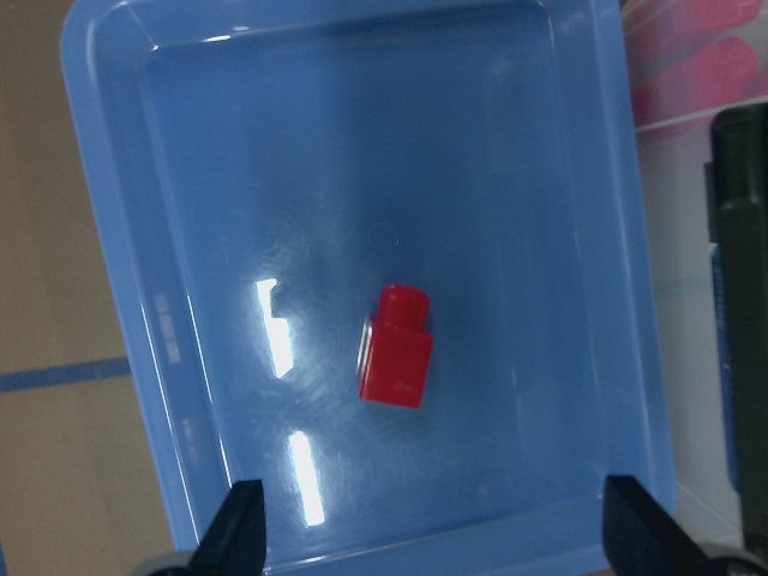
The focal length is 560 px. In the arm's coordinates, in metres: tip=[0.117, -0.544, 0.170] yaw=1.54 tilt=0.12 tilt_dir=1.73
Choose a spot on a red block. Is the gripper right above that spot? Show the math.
Red block: at (396, 363)
Where the gripper would land: (386, 385)
Offset right in the image ≈ 0.006 m
Offset up in the image ≈ 0.010 m
Image right, in the arm's axes = (cos(yaw), sin(yaw)) = (cos(1.54), sin(1.54)) = (0.031, 1.000)
Image up, in the arm's axes = (-sin(yaw), cos(yaw)) = (-1.000, 0.031)
Move = offset right * image right + offset up * image up = 0.006 * (0.031, 1.000) + 0.010 * (-1.000, 0.031) = (-0.010, 0.006) m
Target = tip + move = (0.117, -0.544) + (-0.010, 0.006) = (0.107, -0.538) m
Length of the move = sqrt((-0.010)^2 + 0.006^2) = 0.012 m
Lined up (within 0.02 m)? 0.012 < 0.02, so yes
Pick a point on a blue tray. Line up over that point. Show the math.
Blue tray: at (294, 156)
Where the gripper would land: (386, 385)
Offset right in the image ≈ -0.043 m
Offset up in the image ≈ 0.115 m
Image right, in the arm's axes = (cos(yaw), sin(yaw)) = (cos(1.54), sin(1.54)) = (0.031, 1.000)
Image up, in the arm's axes = (-sin(yaw), cos(yaw)) = (-1.000, 0.031)
Move = offset right * image right + offset up * image up = -0.043 * (0.031, 1.000) + 0.115 * (-1.000, 0.031) = (-0.116, -0.039) m
Target = tip + move = (0.117, -0.544) + (-0.116, -0.039) = (0.001, -0.583) m
Length of the move = sqrt((-0.116)^2 + (-0.039)^2) = 0.122 m
Lined up to begin with (within 0.02 m)? 0.122 >= 0.02, so no
